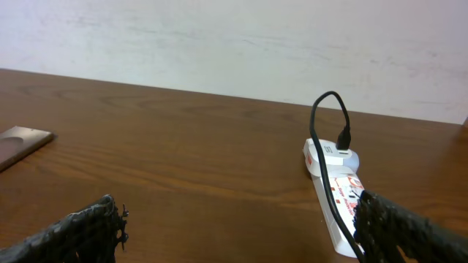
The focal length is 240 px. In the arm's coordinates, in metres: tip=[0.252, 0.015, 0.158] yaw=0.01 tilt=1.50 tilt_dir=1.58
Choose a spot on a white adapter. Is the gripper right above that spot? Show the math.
White adapter: at (341, 160)
Where the gripper would land: below the picture
Offset right in the picture ≈ 0.163 m
Offset up in the picture ≈ 0.207 m
Picture right, in the arm's axes = (cos(yaw), sin(yaw)) = (cos(0.01), sin(0.01)) = (1.000, 0.010)
Picture up, in the arm's axes = (-sin(yaw), cos(yaw)) = (-0.010, 1.000)
Move = offset right × picture right + offset up × picture up = 0.163 × (1.000, 0.010) + 0.207 × (-0.010, 1.000) = (0.161, 0.209) m
Goal = tip + move = (0.252, 0.015) + (0.161, 0.209) = (0.413, 0.224) m
Length of the move = √(0.161² + 0.209²) = 0.264 m
Lined up (within 0.02 m)? 0.264 ≥ 0.02, so no
